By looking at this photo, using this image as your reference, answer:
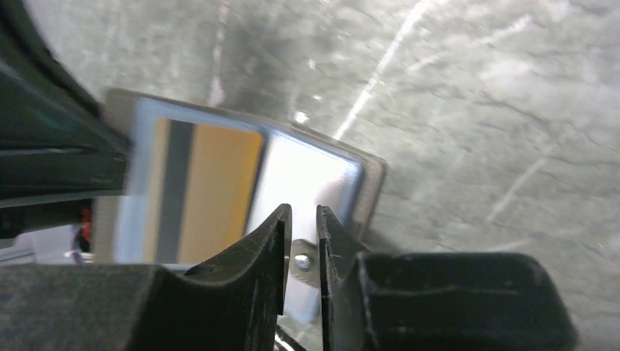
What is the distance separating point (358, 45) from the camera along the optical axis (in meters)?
0.153

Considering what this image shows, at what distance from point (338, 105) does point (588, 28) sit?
0.099 metres

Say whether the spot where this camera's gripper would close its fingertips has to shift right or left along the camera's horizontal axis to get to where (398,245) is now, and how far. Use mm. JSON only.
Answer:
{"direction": "right", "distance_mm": 45}

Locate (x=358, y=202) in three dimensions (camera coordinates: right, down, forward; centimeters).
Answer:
(2.1, 1.4, 15.8)

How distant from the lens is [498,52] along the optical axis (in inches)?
4.65

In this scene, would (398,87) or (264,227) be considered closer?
(264,227)

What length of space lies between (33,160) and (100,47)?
0.845ft

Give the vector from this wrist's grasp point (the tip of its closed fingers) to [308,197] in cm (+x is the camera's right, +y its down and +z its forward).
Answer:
(0.2, -0.6, 2.3)

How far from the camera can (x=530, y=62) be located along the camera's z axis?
0.369 ft

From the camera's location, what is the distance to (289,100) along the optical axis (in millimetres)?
183

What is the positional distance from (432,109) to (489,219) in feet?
0.166

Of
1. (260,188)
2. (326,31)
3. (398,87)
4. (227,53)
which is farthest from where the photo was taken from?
(227,53)

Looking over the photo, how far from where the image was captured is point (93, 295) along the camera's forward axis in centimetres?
3.3

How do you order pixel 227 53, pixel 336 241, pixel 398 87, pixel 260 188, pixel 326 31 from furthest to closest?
pixel 227 53 > pixel 260 188 > pixel 326 31 > pixel 398 87 > pixel 336 241

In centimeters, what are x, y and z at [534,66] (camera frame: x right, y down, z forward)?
(7.8, -3.8, 11.2)

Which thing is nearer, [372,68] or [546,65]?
[546,65]

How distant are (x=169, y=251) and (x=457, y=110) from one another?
16.5cm

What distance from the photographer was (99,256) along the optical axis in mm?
172

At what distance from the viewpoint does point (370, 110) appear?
15.3 centimetres

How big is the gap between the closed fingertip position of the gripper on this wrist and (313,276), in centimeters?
4.7

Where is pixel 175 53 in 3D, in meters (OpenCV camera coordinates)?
(-0.112, -0.096, 0.251)

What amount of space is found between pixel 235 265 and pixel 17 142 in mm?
132

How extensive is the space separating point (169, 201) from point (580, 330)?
18.7 centimetres

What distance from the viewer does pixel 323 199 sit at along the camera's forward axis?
0.167m

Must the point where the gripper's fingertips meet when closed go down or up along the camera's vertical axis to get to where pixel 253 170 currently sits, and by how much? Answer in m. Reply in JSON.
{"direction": "up", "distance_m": 0.021}

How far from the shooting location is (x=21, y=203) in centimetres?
14.2

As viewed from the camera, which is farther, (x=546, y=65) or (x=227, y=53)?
(x=227, y=53)
